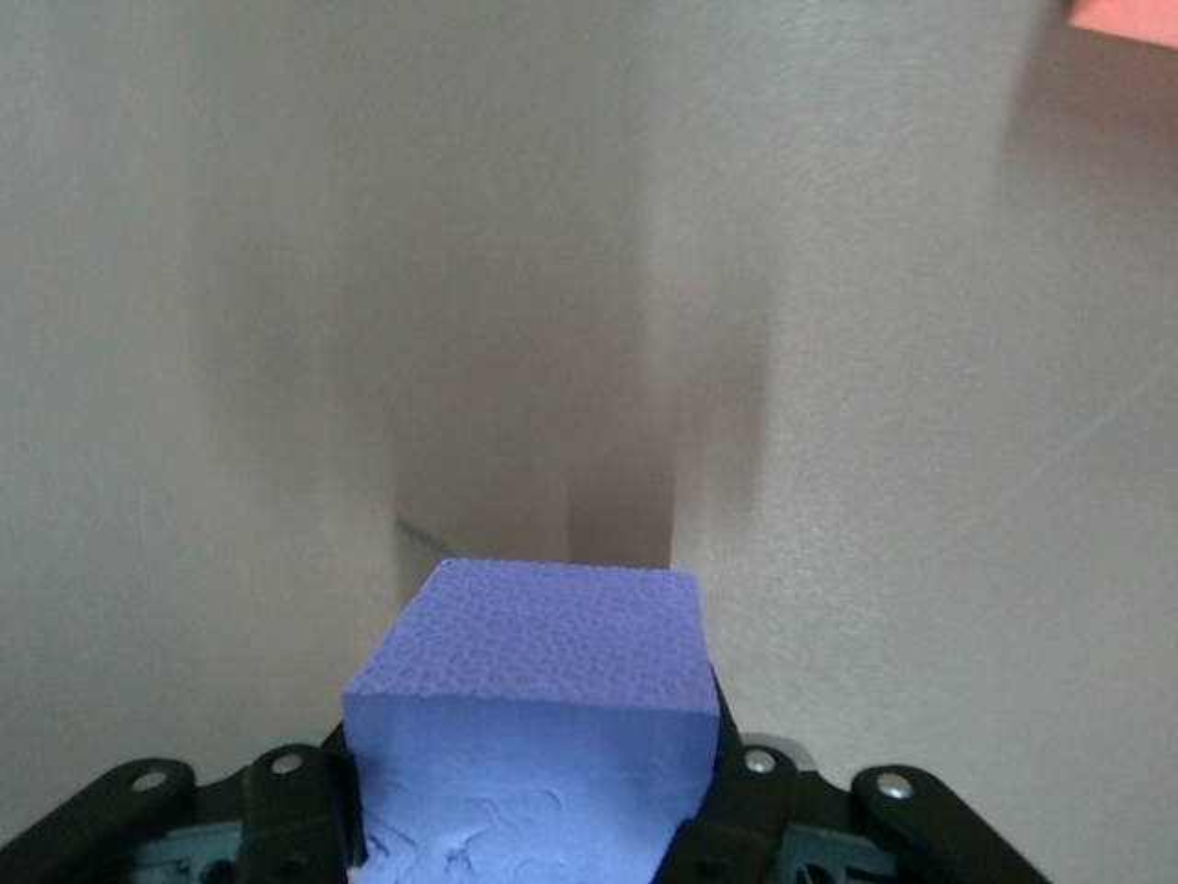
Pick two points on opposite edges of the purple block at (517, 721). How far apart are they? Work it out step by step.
Real size ≈ 5.9 cm
Endpoints: (345, 721), (716, 721)
Size in pixels = 716 − 345 = 371 px
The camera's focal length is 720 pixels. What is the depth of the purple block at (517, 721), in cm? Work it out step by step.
Depth = focal length × real size ÷ size in pixels = 720 × 5.9 ÷ 371 = 11.5 cm
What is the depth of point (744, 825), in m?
0.09
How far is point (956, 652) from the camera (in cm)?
18.8
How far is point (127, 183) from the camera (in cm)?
18.1
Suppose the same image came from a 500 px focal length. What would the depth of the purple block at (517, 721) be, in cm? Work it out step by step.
Depth = focal length × real size ÷ size in pixels = 500 × 5.9 ÷ 371 = 8.0 cm
